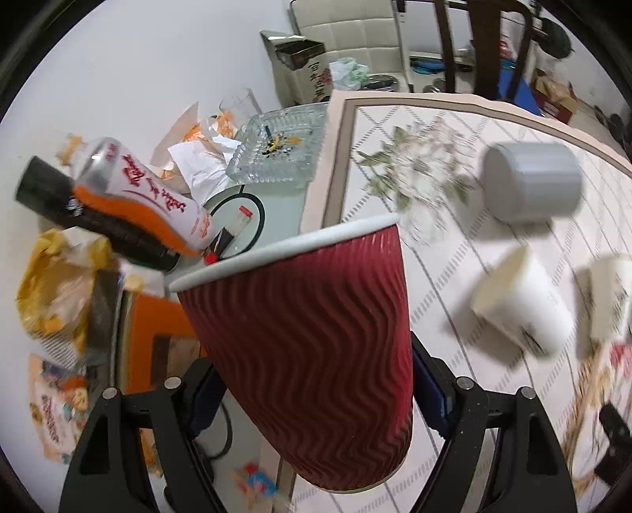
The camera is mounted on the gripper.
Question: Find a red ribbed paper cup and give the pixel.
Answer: column 312, row 339

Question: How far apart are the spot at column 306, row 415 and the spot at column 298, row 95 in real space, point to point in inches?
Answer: 34.7

